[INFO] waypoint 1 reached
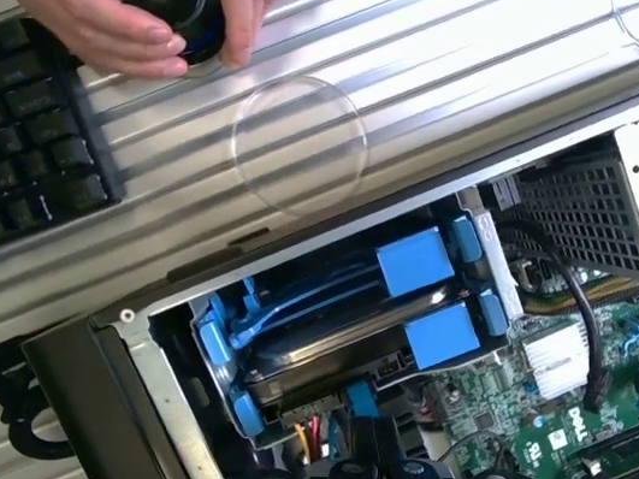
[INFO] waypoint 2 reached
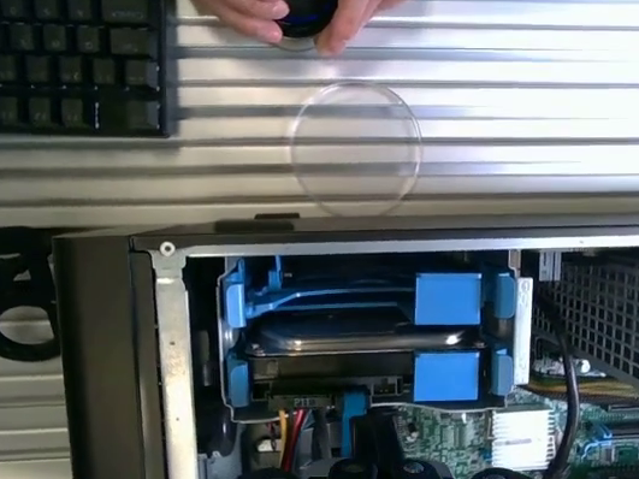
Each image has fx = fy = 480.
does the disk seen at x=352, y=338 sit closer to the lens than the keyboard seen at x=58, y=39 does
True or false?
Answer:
true
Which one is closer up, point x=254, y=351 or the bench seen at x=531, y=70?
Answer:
point x=254, y=351
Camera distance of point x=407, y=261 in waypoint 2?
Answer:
~22.2 cm
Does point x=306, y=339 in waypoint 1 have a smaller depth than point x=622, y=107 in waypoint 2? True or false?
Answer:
true
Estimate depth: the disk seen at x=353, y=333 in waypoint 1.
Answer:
~19.2 cm
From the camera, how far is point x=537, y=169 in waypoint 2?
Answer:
~34.4 cm
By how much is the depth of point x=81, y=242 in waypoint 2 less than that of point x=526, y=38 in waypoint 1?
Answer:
17.2 cm
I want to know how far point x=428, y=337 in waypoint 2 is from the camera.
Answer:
~19.4 cm
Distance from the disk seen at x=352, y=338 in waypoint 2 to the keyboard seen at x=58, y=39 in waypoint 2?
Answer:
~25.8 cm
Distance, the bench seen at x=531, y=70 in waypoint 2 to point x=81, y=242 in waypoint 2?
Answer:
~31.8 cm
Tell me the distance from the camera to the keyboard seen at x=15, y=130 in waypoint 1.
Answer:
~29.8 cm
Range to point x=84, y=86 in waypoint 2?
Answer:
~30.2 cm
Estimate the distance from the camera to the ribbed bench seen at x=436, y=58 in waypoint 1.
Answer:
~33.7 cm
